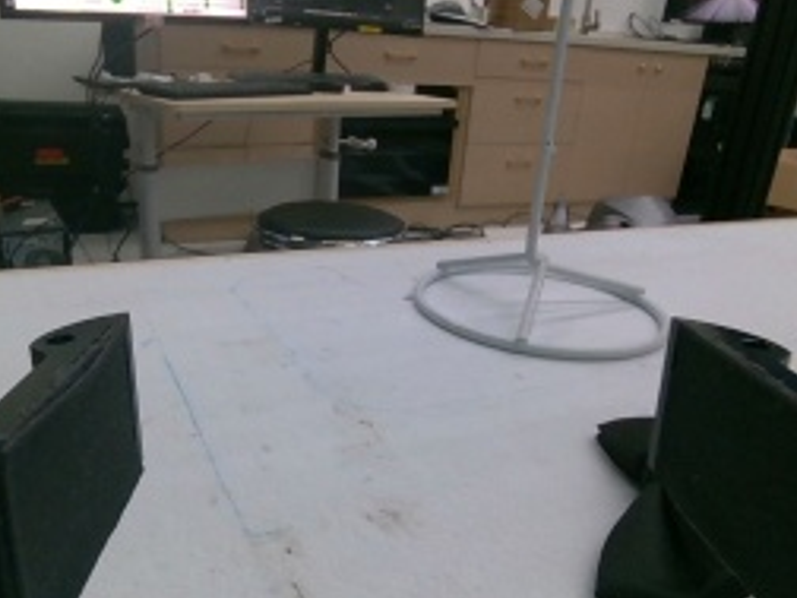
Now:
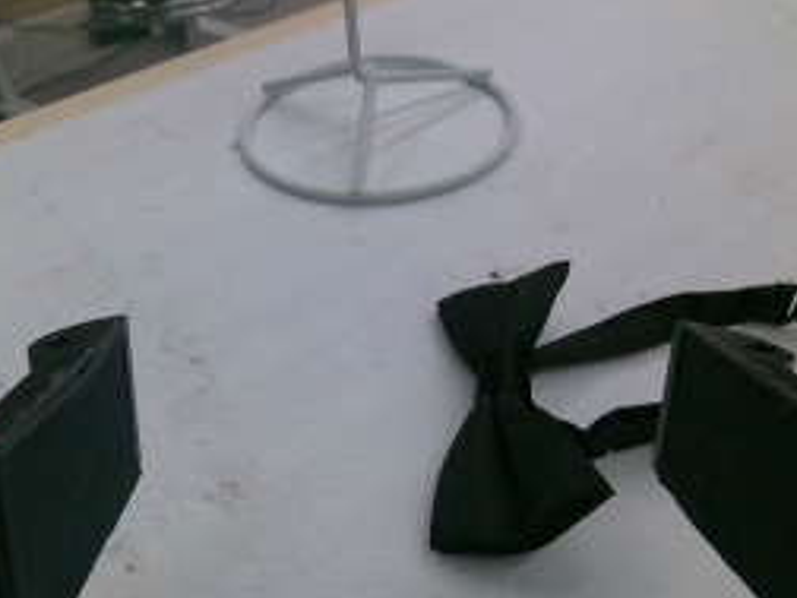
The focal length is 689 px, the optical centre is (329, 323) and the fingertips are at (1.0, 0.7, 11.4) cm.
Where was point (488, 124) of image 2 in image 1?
[641, 326]
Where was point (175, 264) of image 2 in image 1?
[350, 358]
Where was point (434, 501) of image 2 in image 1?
[599, 567]
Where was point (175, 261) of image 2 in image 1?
[350, 356]
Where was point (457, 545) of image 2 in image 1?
out of view
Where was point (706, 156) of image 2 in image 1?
out of view
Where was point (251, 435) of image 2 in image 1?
[413, 482]
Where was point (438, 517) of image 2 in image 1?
[602, 578]
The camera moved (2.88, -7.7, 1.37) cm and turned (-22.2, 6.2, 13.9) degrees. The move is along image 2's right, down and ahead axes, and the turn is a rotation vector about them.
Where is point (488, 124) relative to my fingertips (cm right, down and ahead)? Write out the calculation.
Match in image 1: (641, 326)
Lens distortion: small
With the camera's turn undone = (641, 326) rotated by (22.2, -6.2, -13.9) degrees = (538, -20)
Disparity in y = -20 - 124 = -144 px
Pixels from centre = -20 - 323 = -343 px
Depth = (focal length * move down - pixels from centre * move ahead) / disparity = (689 * (-7.7) - (-343) * 1.37) / (-144) = (-5305.3 - (-469.91)) / (-144) = -4835.39 / (-144) = 33.6 cm
Right of the camera = (x - centre x) * depth / focal length = (488 - 329) * 33.6 / 689 = 7.8 cm
Down from the camera = (y - centre y) * depth / focal length = (124 - 323) * 33.6 / 689 = -9.7 cm
Offset = (right, down, depth) - fingertips = (7.8, -9.7, 33.6) - (1.0, 0.7, 11.4) = (6.8, -10.4, 22.2) cm
Between the fingers? no
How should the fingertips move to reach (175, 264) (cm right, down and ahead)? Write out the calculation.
Match in image 1: (350, 358)
Lens distortion: small
With the camera's turn undone = (350, 358) rotated by (22.2, -6.2, -13.9) degrees = (248, 87)
Disparity in y = 87 - 264 = -177 px
Pixels from centre = 87 - 323 = -236 px
Depth = (focal length * move down - pixels from centre * move ahead) / disparity = (689 * (-7.7) - (-236) * 1.37) / (-177) = (-5305.3 - (-323.32)) / (-177) = -4981.98 / (-177) = 28.1 cm
Right of the camera = (x - centre x) * depth / focal length = (175 - 329) * 28.1 / 689 = -6.3 cm
Down from the camera = (y - centre y) * depth / focal length = (264 - 323) * 28.1 / 689 = -2.4 cm
Offset = (right, down, depth) - fingertips = (-6.3, -2.4, 28.1) - (1.0, 0.7, 11.4) = (-7.3, -3.1, 16.7) cm
Between the fingers? no
